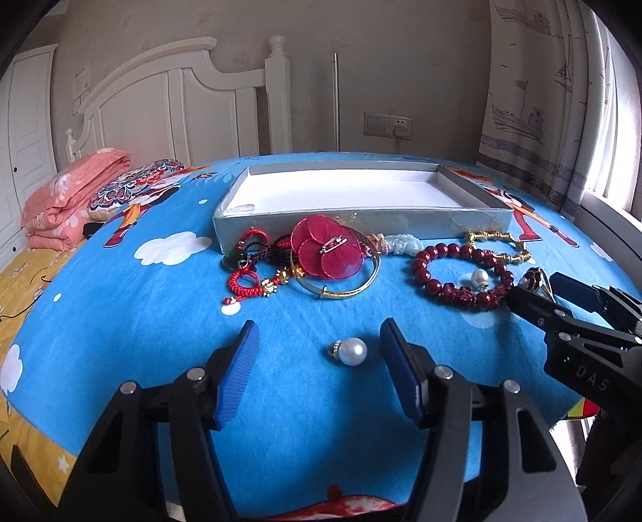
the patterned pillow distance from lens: 21.1 inches
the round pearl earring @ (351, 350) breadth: 0.6 inches
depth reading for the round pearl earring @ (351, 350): 4.3 inches
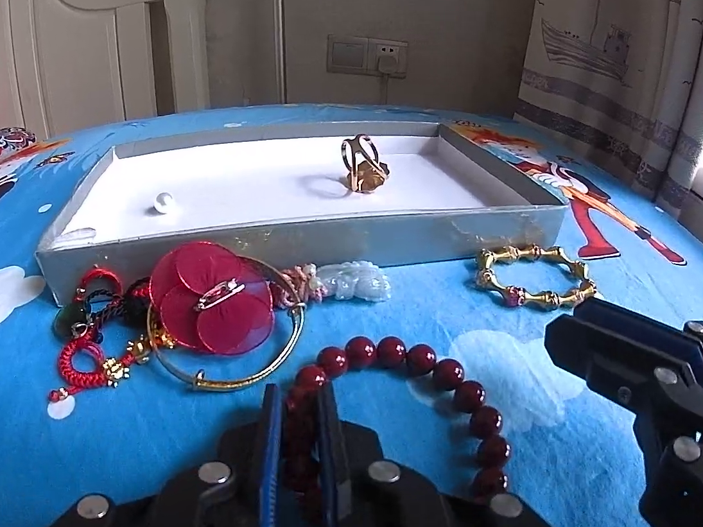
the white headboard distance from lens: 24.9 inches
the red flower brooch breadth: 1.9 inches
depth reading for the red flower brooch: 5.7 inches
